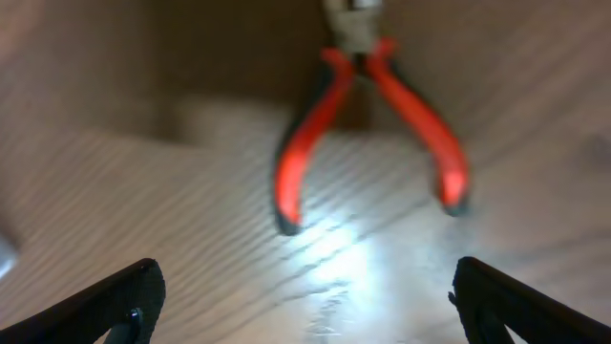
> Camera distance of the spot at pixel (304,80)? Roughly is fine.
5 in from the camera.
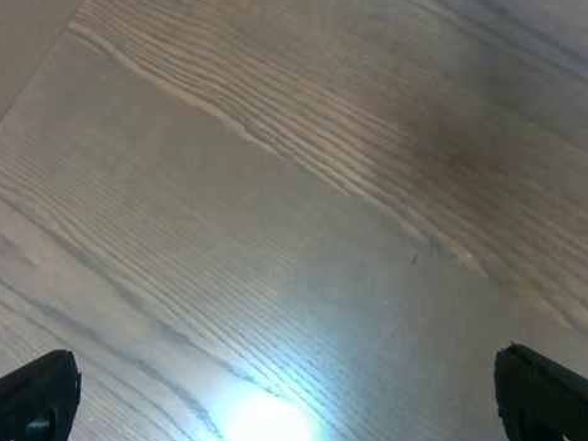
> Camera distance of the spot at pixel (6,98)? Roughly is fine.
18 in from the camera.
